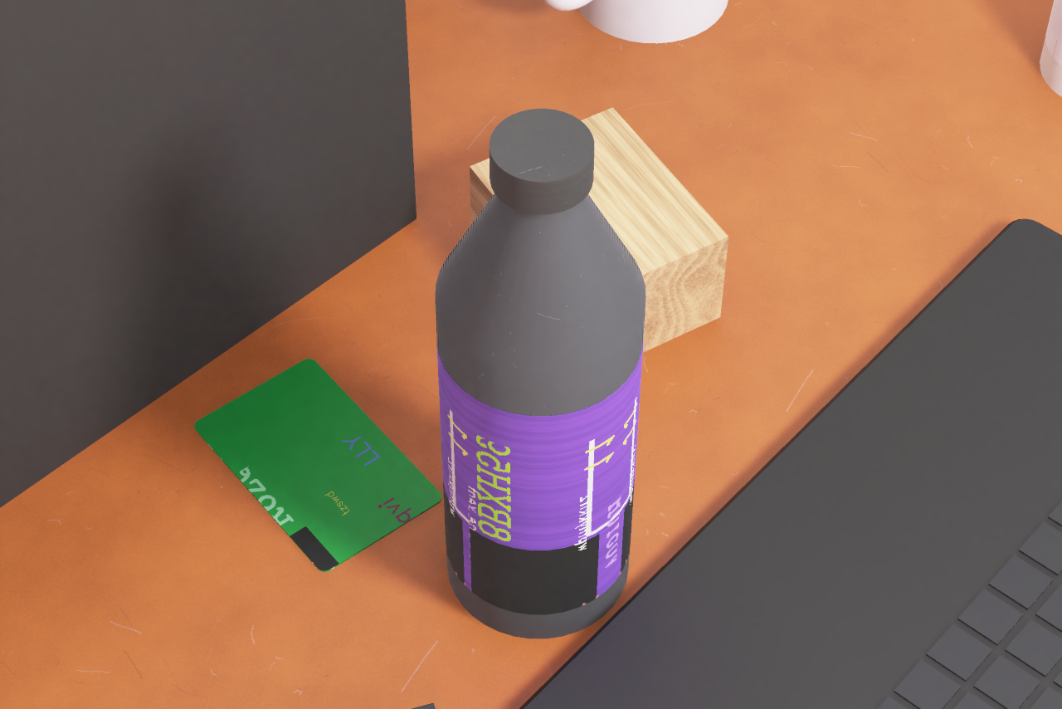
what depth is the spot at x=82, y=138 at
72cm
Which of these is closer to the viewer: the bottle at x=539, y=388 or the card at x=318, y=464?
The bottle
Tell me the distance between the camera and the spot at x=382, y=105.
83cm
Between the card at x=318, y=464 and the bottle at x=539, y=388, how far is it?
17cm
How far is the spot at x=411, y=459 from where the picture was taken?
81cm
